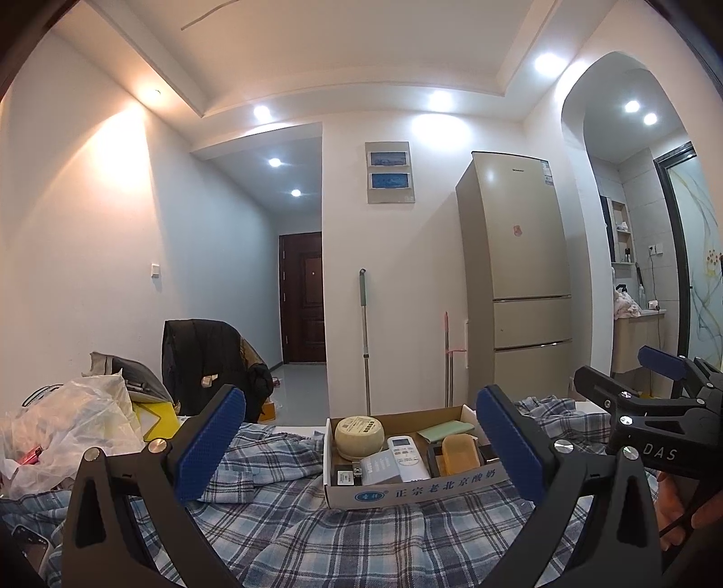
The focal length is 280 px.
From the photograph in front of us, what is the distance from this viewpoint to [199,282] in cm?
224.7

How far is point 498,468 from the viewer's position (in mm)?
262

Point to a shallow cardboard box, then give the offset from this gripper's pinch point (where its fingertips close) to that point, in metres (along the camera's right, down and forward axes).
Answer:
[407,491], offset (0.051, 0.168, 0.121)

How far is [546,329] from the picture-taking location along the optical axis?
123.4 cm

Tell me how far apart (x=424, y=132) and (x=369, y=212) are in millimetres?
802

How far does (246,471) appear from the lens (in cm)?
29.0

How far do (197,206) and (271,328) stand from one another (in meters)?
2.31

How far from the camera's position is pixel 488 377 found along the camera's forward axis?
1.34 m

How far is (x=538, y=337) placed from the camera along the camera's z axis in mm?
1238

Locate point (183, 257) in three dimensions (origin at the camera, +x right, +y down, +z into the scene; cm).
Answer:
(-151.1, -40.6, 198.6)

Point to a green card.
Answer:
(445, 430)

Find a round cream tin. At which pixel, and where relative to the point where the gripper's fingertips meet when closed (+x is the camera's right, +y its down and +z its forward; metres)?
(359, 437), offset (-0.002, 0.146, 0.222)

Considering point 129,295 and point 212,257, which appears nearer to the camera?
point 129,295

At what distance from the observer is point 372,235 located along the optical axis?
1.79 metres

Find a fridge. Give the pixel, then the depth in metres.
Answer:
(515, 281), 1.248 metres

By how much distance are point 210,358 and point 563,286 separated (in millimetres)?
1956

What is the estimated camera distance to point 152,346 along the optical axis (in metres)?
1.57

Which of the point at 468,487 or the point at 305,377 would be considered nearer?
the point at 468,487

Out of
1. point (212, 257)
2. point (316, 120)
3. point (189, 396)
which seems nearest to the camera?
point (189, 396)

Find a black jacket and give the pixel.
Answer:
(204, 362)

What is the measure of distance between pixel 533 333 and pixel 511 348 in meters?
0.15

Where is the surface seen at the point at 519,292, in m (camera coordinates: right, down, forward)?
(0.804, -0.064, 1.247)

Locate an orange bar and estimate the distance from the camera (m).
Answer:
(460,455), 0.292 m
